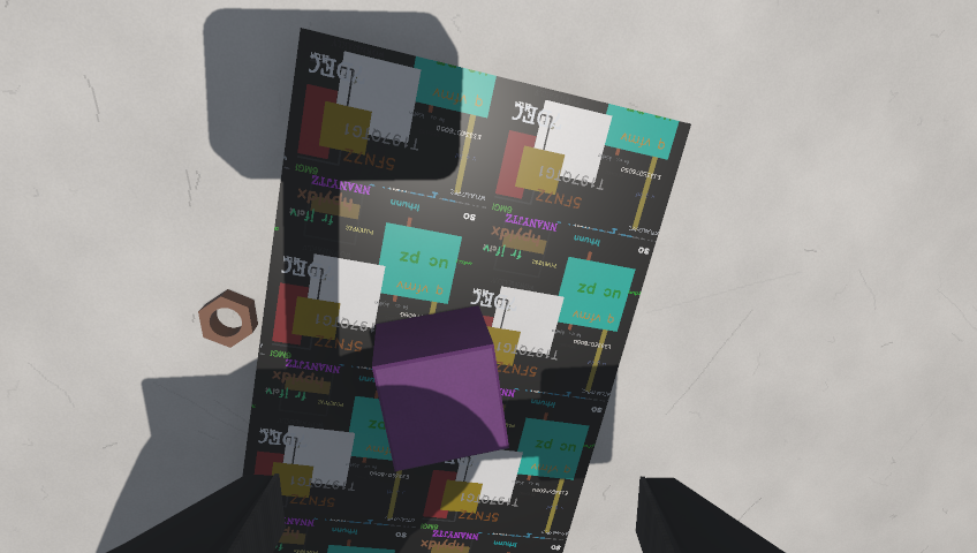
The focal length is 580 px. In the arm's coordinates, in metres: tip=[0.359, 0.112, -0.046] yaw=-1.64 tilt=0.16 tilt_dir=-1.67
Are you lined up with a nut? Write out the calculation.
Nut: pixel (221, 331)
Where the gripper would land: (452, 454)
Offset right in the image ≈ -0.075 m
Offset up in the image ≈ 0.029 m
Image right, in the arm's axes = (cos(yaw), sin(yaw)) = (cos(-1.64), sin(-1.64)) = (-0.069, -0.998)
Image up, in the arm's axes = (-sin(yaw), cos(yaw)) = (0.998, -0.069)
Move = offset right · image right + offset up · image up = -0.075 · (-0.069, -0.998) + 0.029 · (0.998, -0.069) = (0.034, 0.073) m
New position = tip + move = (0.359, 0.112) + (0.034, 0.073) = (0.393, 0.185) m
Distance to move = √(0.034² + 0.073²) = 0.081 m
Lined up (within 0.02 m)? 0.081 ≥ 0.02, so no
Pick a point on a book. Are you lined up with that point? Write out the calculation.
Book: pixel (438, 234)
Where the gripper would land: (452, 454)
Offset right in the image ≈ 0.000 m
Offset up in the image ≈ 0.062 m
Image right, in the arm's axes = (cos(yaw), sin(yaw)) = (cos(-1.64), sin(-1.64)) = (-0.069, -0.998)
Image up, in the arm's axes = (-sin(yaw), cos(yaw)) = (0.998, -0.069)
Move = offset right · image right + offset up · image up = 0.000 · (-0.069, -0.998) + 0.062 · (0.998, -0.069) = (0.062, -0.004) m
New position = tip + move = (0.359, 0.112) + (0.062, -0.004) = (0.421, 0.108) m
Distance to move = √(0.062² + (-0.004)²) = 0.062 m
Lined up (within 0.02 m)? 0.062 ≥ 0.02, so no
